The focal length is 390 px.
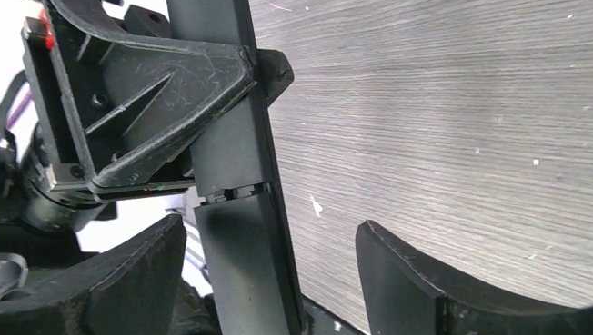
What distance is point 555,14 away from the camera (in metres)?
0.22

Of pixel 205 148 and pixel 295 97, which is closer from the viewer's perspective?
pixel 205 148

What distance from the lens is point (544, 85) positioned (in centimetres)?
22.7

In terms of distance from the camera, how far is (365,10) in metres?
0.32

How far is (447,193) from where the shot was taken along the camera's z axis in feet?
0.91

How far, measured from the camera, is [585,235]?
215mm

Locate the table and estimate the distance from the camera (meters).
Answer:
[481,101], 0.254 meters

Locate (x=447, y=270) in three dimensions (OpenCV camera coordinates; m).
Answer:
(0.036, 0.025, 0.096)

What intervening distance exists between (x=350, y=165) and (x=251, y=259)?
0.724 ft

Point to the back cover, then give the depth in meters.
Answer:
(248, 274), 0.139 meters

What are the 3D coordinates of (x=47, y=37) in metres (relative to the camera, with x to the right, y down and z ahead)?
(-0.116, -0.061, 0.179)

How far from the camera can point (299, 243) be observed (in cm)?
41.1

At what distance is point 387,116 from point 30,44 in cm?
23.7

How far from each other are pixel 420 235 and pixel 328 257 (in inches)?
4.26

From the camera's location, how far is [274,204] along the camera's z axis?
0.451 feet

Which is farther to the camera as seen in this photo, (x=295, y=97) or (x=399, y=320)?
(x=295, y=97)

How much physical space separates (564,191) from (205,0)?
210mm

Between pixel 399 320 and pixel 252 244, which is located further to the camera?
pixel 252 244

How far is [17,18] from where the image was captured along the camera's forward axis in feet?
1.70
